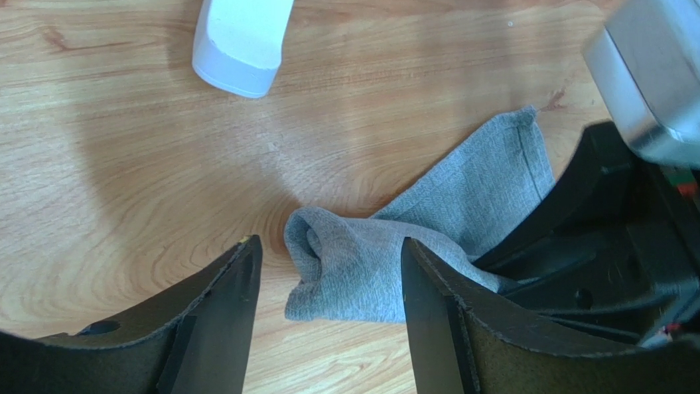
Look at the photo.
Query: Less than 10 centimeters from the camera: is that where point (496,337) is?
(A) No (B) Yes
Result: (B) Yes
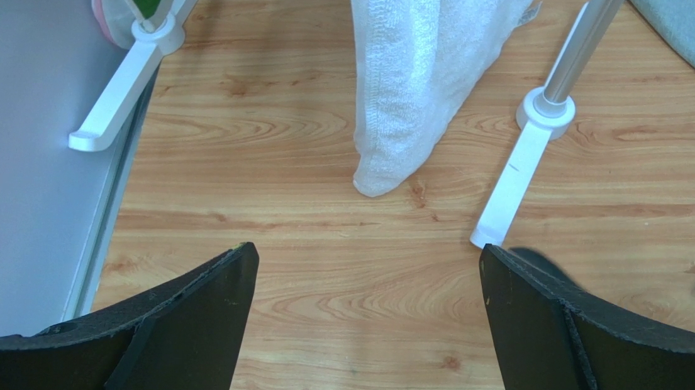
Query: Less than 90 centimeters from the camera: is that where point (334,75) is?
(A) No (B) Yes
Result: (B) Yes
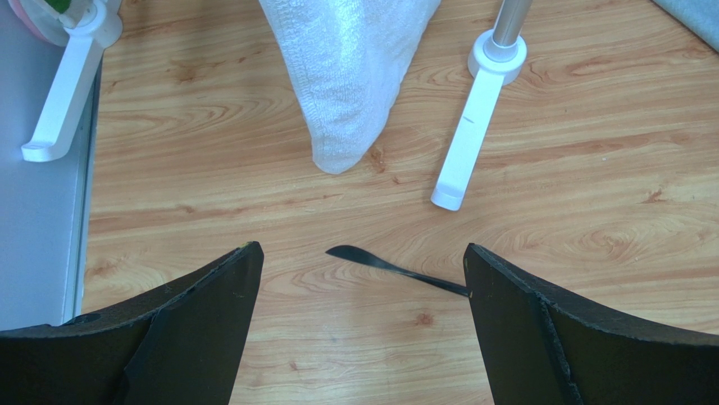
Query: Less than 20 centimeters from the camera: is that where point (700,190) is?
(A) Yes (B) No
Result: (B) No
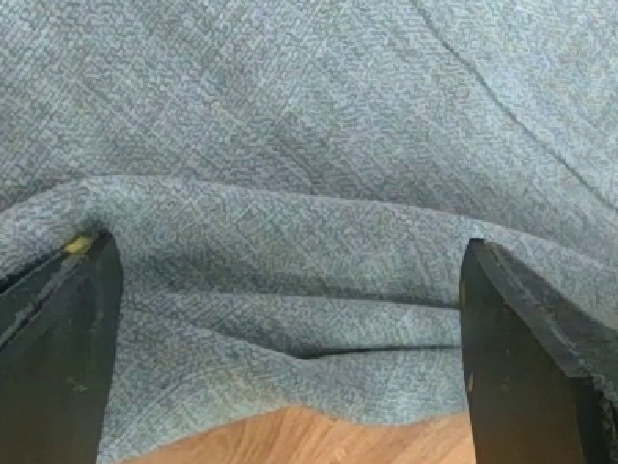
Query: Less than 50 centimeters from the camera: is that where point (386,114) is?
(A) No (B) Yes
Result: (B) Yes
